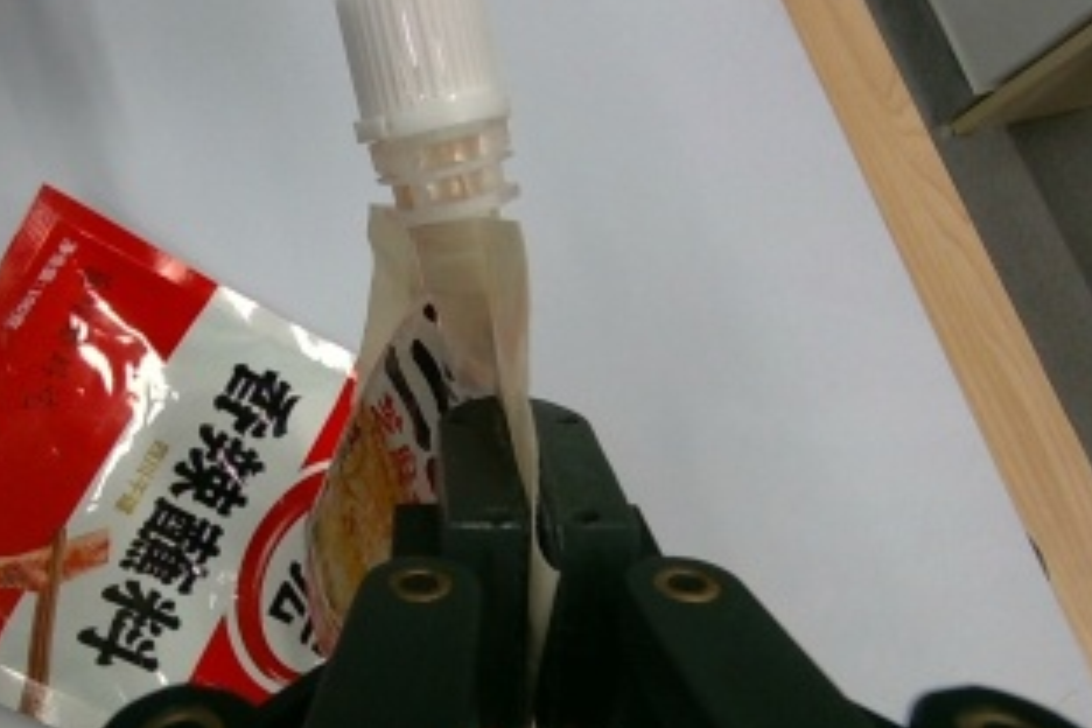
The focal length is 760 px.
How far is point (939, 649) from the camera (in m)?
0.33
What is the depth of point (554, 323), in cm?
31.9
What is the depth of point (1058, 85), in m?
1.26
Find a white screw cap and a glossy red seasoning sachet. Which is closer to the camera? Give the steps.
White screw cap: pixel (425, 64), depth ≈ 9.3 cm
Glossy red seasoning sachet: pixel (75, 519), depth ≈ 23.9 cm
Depths: 9.3 < 23.9
Closer to the camera: white screw cap
